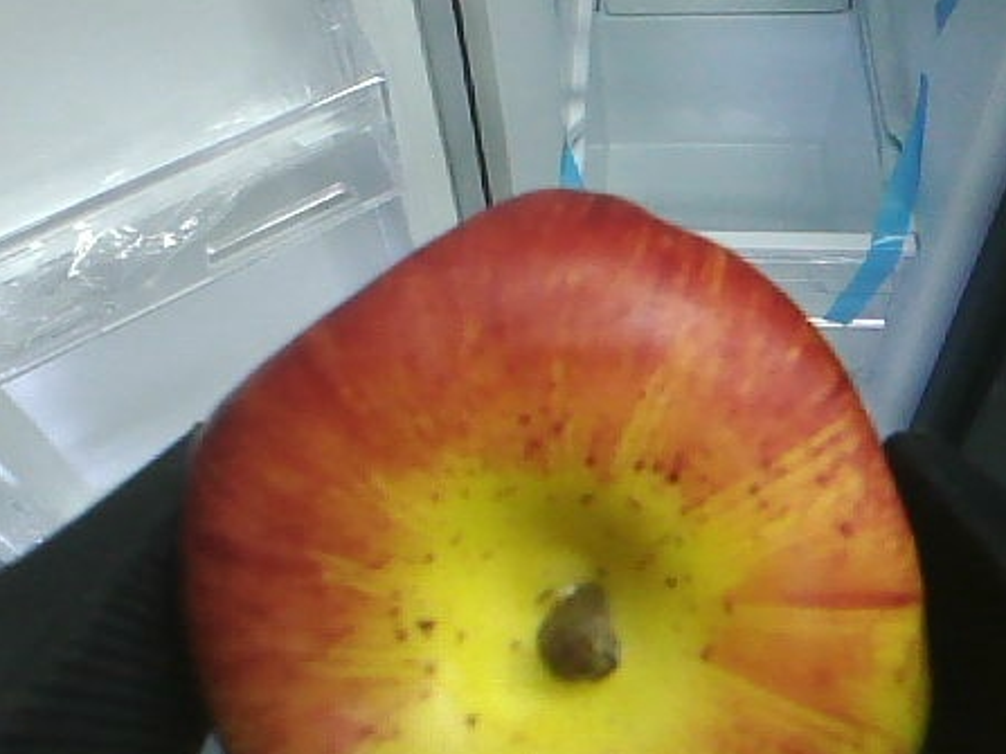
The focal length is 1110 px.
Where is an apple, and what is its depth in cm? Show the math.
Position in the image: (545, 534)
Opposite edges: (187, 498), (896, 498)
Size in pixels = 896 - 187 = 709 px
Actual size ~ 6.0 cm
Distance from the camera = focal length * actual size / size in pixels = 1110 * 6.0 / 709 = 9.4 cm
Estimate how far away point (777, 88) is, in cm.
121.9
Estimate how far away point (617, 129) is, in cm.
126.2
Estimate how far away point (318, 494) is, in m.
0.089
